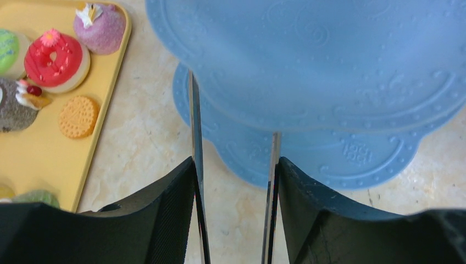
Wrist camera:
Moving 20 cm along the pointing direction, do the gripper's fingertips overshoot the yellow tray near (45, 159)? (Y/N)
Y
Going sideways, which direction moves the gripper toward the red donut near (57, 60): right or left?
left
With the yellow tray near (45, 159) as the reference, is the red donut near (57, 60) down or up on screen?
up
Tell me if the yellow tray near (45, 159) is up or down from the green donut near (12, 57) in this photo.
down
